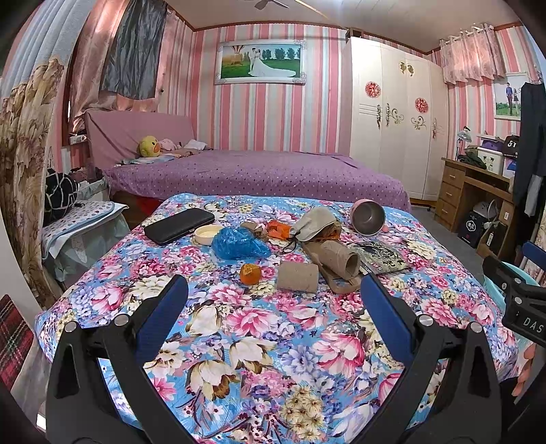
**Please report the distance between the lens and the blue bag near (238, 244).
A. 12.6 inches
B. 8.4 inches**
A. 12.6 inches

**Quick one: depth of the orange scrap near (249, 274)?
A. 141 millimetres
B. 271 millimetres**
B. 271 millimetres

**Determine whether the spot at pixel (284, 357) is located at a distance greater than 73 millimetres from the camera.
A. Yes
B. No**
A. Yes

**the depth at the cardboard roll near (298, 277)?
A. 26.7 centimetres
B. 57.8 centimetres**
A. 26.7 centimetres

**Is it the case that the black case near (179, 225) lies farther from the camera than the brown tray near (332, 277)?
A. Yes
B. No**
A. Yes

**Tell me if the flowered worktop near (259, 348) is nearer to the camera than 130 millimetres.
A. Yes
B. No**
B. No

